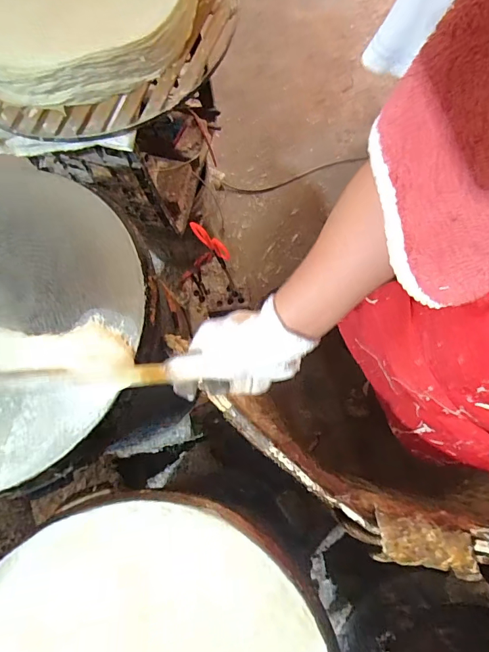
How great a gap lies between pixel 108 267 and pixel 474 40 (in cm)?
42.8

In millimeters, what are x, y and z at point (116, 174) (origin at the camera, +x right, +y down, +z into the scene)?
(-253, -305, 844)

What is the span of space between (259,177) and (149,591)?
1372mm

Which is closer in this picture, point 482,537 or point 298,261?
point 482,537

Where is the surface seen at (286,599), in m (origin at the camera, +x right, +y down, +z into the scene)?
(0.042, 0.260, 0.409)

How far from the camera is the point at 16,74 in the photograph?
21.78 inches

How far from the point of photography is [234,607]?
1.352 feet

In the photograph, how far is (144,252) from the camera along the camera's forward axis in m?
0.52

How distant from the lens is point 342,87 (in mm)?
1601

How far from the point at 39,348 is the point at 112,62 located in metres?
0.39

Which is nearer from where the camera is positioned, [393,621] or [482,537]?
[482,537]

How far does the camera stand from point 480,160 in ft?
0.58

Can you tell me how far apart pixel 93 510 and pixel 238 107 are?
156.2 cm

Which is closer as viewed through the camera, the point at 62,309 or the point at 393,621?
the point at 62,309

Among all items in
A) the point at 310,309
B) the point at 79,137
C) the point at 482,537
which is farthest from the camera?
the point at 79,137

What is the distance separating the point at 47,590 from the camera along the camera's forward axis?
430mm

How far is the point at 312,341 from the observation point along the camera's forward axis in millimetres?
389

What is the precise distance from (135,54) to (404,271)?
1.747 ft

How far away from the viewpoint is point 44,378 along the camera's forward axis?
1.525ft

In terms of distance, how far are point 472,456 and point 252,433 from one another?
1.075 feet

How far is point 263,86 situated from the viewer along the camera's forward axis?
1.64m

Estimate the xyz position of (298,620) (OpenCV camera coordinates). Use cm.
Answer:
(5.2, 27.5, 40.1)

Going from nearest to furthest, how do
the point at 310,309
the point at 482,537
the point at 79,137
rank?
the point at 310,309, the point at 482,537, the point at 79,137
